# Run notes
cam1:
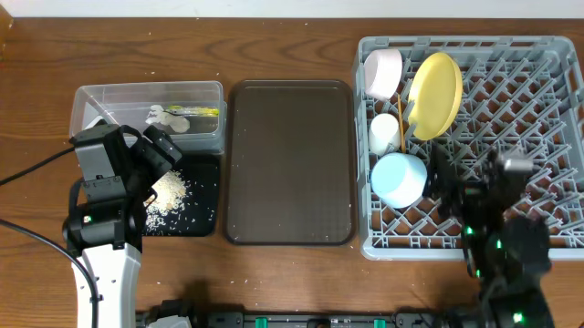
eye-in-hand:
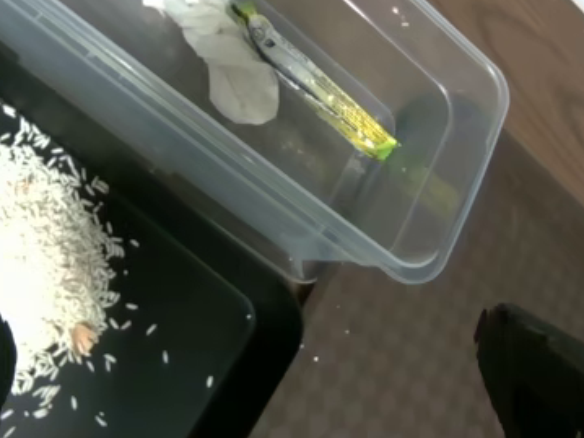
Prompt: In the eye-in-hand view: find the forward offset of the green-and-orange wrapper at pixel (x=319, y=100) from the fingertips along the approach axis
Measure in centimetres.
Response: approximately 22.4 centimeters

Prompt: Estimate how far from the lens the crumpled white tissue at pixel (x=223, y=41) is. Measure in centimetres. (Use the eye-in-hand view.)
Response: approximately 29.7 centimeters

